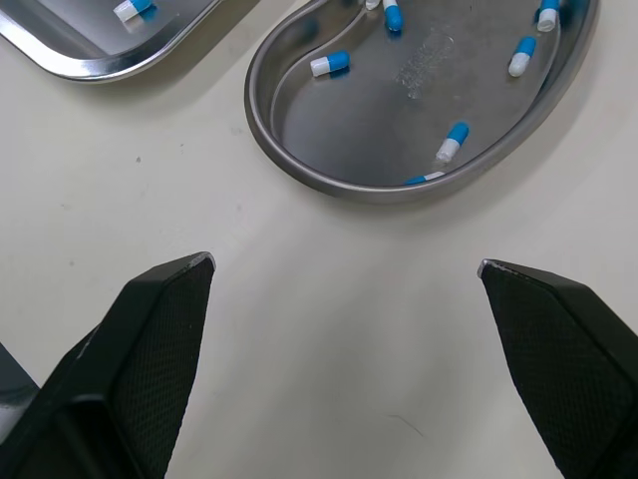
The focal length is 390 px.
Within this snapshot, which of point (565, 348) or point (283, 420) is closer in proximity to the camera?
point (565, 348)

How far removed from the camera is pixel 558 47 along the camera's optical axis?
0.591ft

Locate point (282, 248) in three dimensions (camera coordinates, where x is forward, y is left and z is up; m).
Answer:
(0.172, 0.016, -0.003)

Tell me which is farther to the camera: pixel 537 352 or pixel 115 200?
pixel 115 200

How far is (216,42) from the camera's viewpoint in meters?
0.21

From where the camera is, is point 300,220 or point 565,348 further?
point 300,220

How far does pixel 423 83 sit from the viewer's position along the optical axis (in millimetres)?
187

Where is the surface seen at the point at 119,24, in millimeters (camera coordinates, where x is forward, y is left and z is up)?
(218, 114, 123)

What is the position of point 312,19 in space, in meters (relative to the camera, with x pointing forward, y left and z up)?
(0.183, 0.003, 0.105)

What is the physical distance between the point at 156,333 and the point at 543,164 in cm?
17.6

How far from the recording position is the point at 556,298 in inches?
2.82

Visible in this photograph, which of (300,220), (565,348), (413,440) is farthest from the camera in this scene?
(300,220)

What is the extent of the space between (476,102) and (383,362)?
126 mm

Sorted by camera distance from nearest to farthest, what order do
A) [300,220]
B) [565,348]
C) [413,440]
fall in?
[565,348]
[413,440]
[300,220]

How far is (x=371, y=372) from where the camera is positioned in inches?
5.95

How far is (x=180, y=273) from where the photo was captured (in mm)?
80

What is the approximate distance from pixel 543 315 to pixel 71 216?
20.0 centimetres

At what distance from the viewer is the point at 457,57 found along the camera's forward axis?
18.9 centimetres

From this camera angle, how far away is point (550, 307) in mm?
73

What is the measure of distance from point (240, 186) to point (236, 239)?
0.03 metres

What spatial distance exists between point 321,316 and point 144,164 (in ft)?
0.38

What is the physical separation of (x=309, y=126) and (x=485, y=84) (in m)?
0.09

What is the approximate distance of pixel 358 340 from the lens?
156 mm
